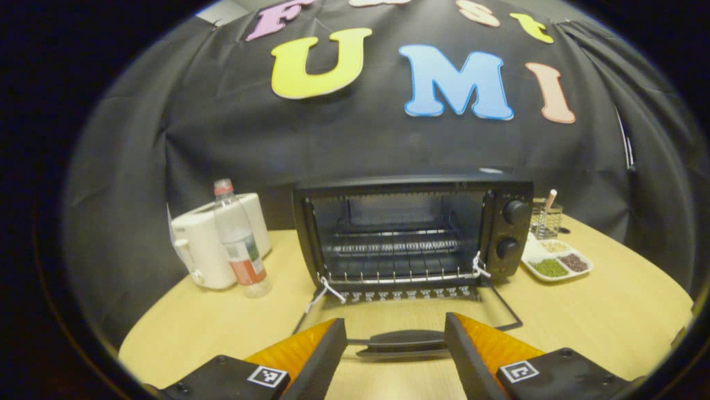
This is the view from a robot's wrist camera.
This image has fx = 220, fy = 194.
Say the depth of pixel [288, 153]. It's roughly 26 in from the lens.
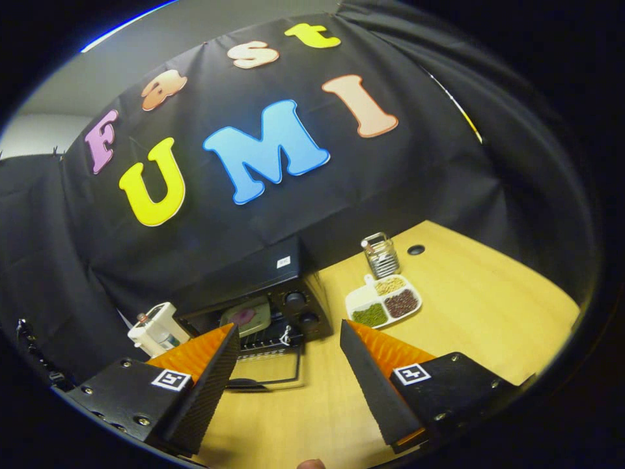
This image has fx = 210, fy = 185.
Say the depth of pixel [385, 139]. It's roughly 24 in from the lens.
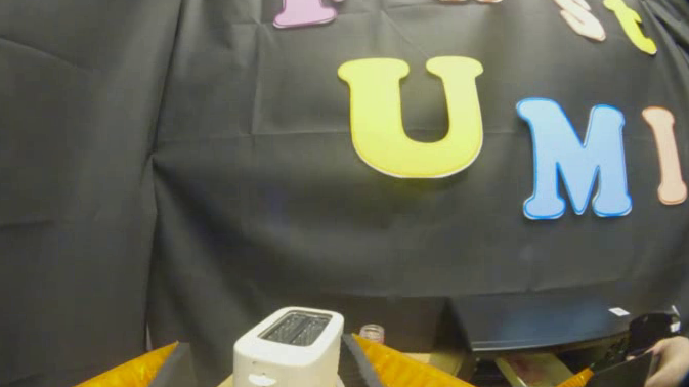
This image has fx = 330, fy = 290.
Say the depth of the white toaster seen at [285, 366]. It's roughly 15 in from the lens.
